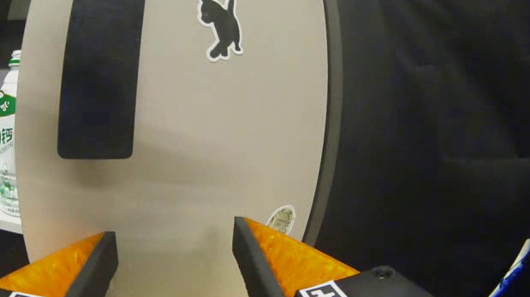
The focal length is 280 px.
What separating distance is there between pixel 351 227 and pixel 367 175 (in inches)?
8.83

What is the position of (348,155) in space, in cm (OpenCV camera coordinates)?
(29.2, 3.2, 91.4)

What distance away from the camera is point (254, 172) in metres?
0.18

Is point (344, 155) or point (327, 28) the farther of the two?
point (344, 155)

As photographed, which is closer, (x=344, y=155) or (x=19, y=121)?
(x=19, y=121)

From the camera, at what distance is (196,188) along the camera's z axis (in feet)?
0.52

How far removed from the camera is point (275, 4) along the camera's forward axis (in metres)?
0.17

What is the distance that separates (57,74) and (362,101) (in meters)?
0.93

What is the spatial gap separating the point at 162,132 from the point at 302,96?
112 mm

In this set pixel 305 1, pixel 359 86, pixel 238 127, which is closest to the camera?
pixel 238 127

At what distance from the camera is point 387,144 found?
3.187 ft

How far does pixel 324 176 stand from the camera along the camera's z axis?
0.780 ft

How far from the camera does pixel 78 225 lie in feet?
0.38

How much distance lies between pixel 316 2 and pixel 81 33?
0.630 ft

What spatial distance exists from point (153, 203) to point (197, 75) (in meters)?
0.09

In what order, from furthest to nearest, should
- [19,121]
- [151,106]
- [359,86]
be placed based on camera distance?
[359,86], [151,106], [19,121]

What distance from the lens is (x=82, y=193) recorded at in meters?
0.11

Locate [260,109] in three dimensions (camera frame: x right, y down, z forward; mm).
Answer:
(-2, -28, 178)

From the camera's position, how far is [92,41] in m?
0.10

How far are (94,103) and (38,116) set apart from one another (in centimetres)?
2.9

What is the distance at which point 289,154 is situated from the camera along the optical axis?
0.673 feet

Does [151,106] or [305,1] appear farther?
[305,1]

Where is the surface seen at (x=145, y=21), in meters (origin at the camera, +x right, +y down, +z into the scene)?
(-0.058, -0.075, 0.116)
